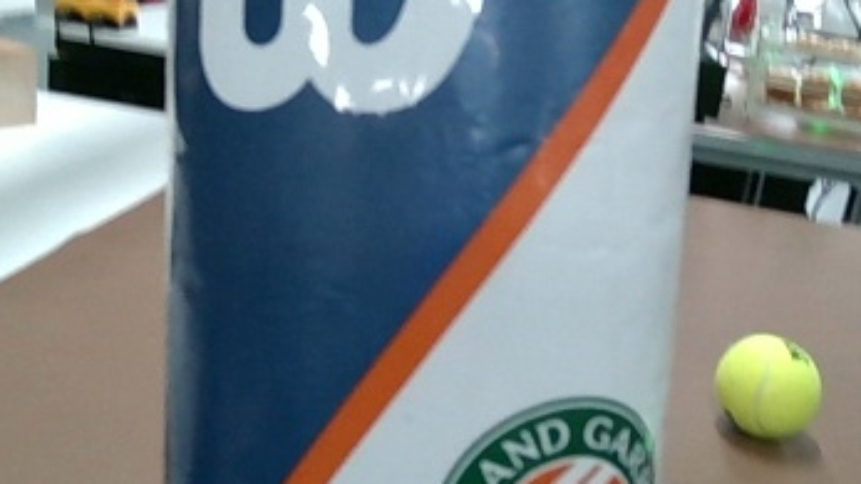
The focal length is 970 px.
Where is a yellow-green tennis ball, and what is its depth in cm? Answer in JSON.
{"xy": [765, 378], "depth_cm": 61.7}
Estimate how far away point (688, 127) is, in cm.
11.1
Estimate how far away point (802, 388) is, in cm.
61.7
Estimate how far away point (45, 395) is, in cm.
56.1
